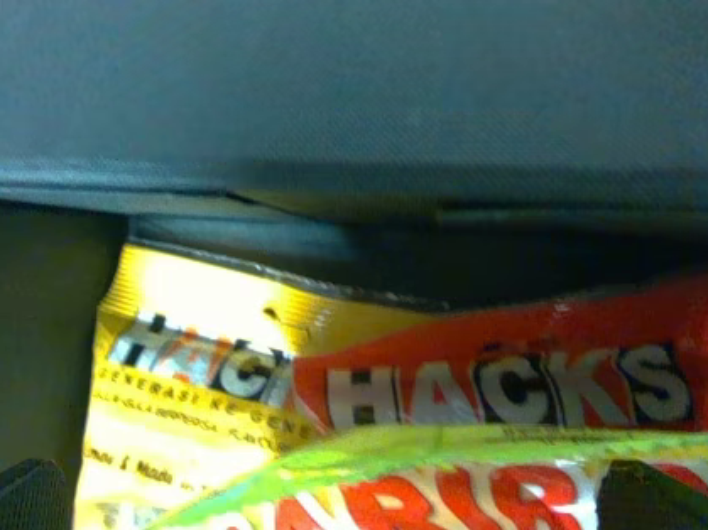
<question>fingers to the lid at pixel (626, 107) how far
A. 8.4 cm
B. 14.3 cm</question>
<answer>A</answer>
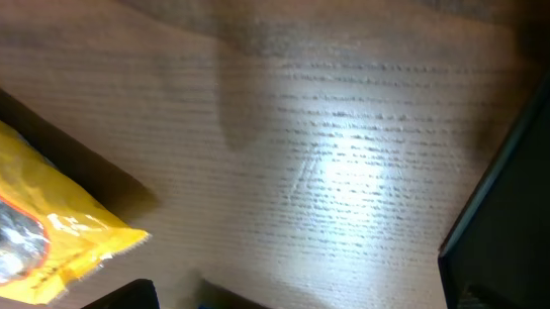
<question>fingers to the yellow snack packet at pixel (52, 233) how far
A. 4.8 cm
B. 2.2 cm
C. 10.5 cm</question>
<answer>C</answer>
